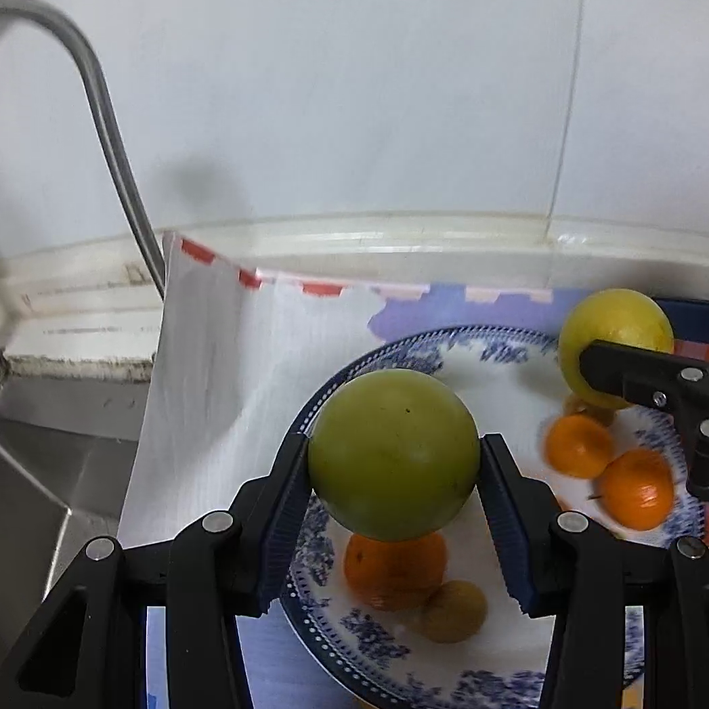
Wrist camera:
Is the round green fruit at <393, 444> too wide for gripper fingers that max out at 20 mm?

yes

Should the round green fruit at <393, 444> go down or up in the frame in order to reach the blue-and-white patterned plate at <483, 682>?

down

